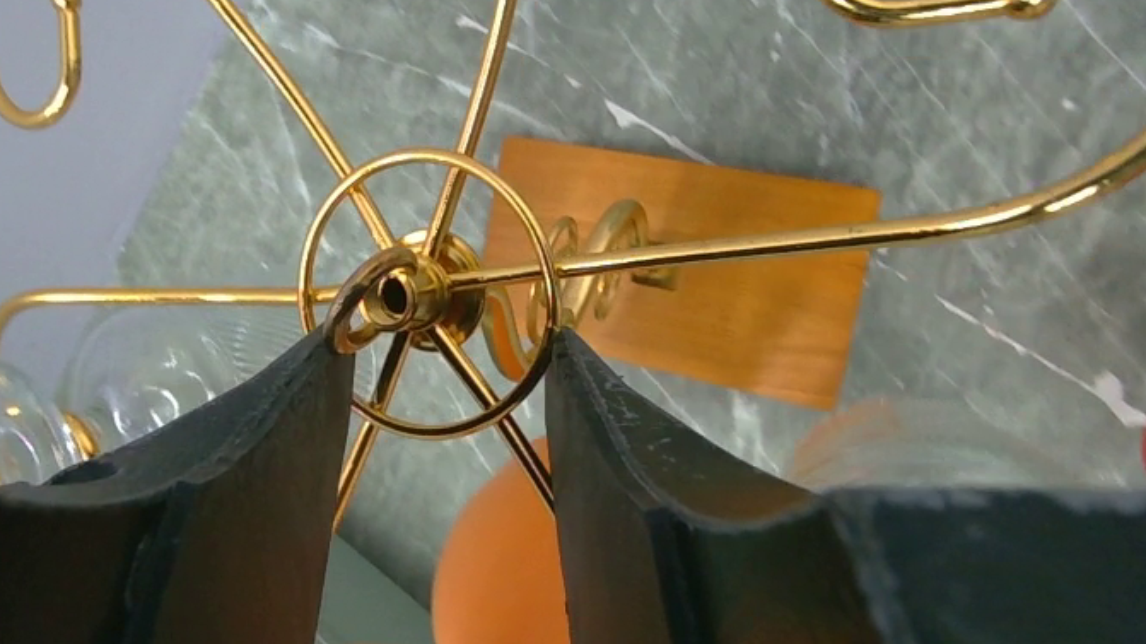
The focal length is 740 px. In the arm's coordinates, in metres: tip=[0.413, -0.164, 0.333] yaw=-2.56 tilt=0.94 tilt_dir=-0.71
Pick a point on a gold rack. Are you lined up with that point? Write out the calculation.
Gold rack: at (417, 294)
Where the gripper would land if lowered straight down: (447, 338)
Error right in the picture ≈ -0.001 m
Error up in the picture ≈ 0.009 m
Picture right, in the arm's axes = (cos(yaw), sin(yaw)) = (cos(-2.56), sin(-2.56)) = (-0.836, -0.549)
Picture up, in the arm's axes = (-sin(yaw), cos(yaw)) = (0.549, -0.836)
Move = error right × picture right + error up × picture up = -0.001 × (-0.836, -0.549) + 0.009 × (0.549, -0.836) = (0.006, -0.007) m
Target = tip + move = (0.413, -0.164) + (0.006, -0.007) = (0.419, -0.171) m
Length of the move = √(0.006² + (-0.007)²) = 0.009 m
Lined up (within 0.02 m)? 0.009 < 0.02, so yes
